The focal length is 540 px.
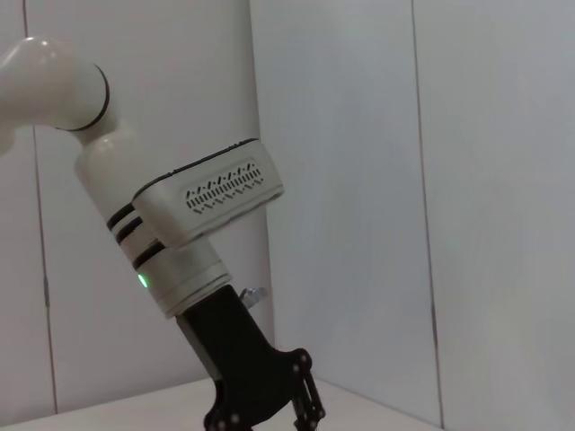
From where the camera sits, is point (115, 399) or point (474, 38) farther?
point (115, 399)

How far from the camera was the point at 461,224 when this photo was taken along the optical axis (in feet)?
2.004

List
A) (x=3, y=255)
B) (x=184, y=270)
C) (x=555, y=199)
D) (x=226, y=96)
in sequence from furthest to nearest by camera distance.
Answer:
(x=226, y=96) > (x=3, y=255) > (x=555, y=199) > (x=184, y=270)

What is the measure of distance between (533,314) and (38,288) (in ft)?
2.238

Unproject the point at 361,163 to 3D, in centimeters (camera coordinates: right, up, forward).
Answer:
(9.4, 7.4, 75.5)

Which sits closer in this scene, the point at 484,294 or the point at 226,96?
the point at 484,294

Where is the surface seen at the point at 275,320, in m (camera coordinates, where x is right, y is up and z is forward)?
(-0.034, -0.191, 1.011)

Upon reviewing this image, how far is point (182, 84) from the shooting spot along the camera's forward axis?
0.945 metres

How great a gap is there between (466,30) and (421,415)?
462mm

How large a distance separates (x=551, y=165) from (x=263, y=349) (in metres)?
0.325

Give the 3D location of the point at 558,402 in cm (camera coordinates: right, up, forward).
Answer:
(25.4, -17.8, 52.7)

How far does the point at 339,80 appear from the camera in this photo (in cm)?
78.7

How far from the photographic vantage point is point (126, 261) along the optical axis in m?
0.894

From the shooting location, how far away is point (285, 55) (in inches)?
35.91

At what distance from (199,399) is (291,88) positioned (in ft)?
1.713

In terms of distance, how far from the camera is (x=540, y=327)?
1.763ft

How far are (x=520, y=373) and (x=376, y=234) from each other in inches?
9.93

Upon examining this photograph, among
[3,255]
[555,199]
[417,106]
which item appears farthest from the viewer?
[3,255]

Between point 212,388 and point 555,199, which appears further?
point 212,388

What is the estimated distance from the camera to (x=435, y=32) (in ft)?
2.044

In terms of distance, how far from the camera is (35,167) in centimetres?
82.3

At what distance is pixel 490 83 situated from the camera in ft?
1.851

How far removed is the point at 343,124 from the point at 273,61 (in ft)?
0.783
